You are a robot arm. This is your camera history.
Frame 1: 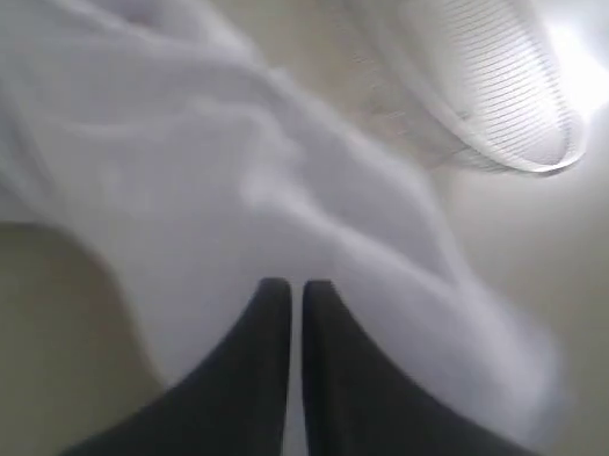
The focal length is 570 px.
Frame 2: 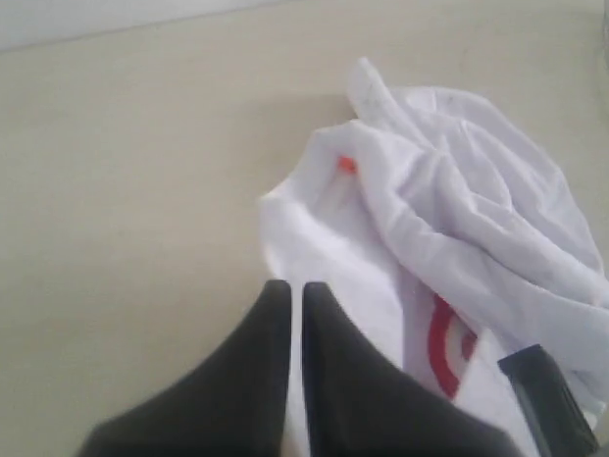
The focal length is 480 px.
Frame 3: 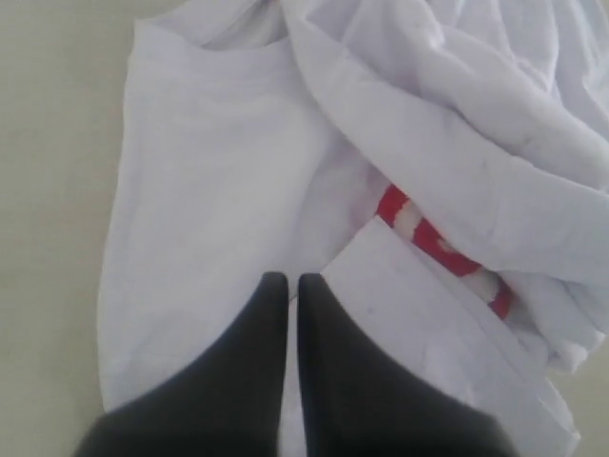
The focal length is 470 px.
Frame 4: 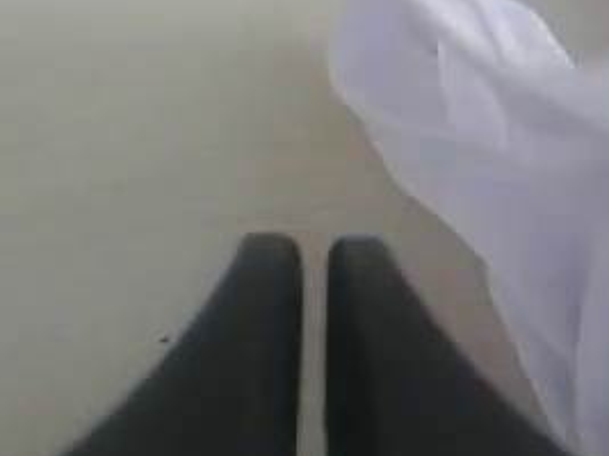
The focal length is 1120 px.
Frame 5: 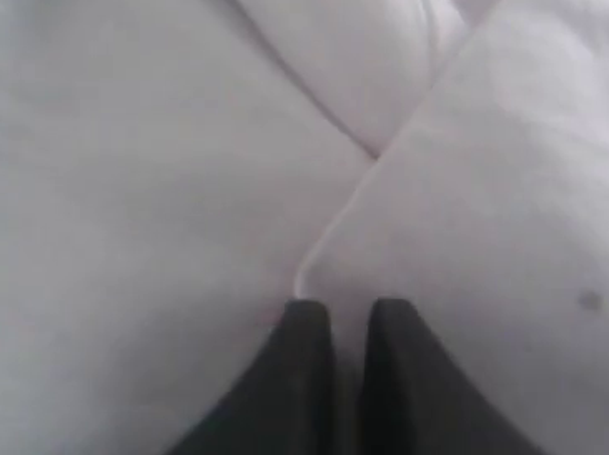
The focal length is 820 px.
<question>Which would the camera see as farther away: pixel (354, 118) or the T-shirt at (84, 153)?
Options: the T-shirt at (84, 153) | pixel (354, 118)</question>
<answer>pixel (354, 118)</answer>
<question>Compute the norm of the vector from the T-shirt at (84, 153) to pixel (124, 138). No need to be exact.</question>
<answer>7 millimetres</answer>
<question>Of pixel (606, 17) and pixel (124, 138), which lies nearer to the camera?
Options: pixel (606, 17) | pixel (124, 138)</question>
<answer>pixel (124, 138)</answer>
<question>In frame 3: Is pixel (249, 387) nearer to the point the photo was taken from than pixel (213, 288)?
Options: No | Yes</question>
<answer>Yes</answer>
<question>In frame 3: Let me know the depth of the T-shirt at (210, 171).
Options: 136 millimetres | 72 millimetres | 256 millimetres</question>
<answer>256 millimetres</answer>
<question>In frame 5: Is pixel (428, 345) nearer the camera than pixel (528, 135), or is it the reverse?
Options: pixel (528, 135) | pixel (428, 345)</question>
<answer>pixel (428, 345)</answer>
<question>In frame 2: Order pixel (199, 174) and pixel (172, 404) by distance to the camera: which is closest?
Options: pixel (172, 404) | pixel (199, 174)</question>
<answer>pixel (172, 404)</answer>
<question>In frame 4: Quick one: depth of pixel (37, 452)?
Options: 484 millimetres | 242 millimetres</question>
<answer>242 millimetres</answer>
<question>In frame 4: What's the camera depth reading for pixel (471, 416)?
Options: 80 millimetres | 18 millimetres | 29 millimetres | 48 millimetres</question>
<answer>80 millimetres</answer>
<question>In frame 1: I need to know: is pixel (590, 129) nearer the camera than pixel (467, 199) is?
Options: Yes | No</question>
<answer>No</answer>
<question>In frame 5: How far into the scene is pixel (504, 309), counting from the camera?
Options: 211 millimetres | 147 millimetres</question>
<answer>147 millimetres</answer>
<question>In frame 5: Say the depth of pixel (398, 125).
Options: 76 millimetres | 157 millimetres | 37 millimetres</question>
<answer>157 millimetres</answer>
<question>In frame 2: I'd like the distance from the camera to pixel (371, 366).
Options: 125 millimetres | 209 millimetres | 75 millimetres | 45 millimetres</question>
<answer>75 millimetres</answer>
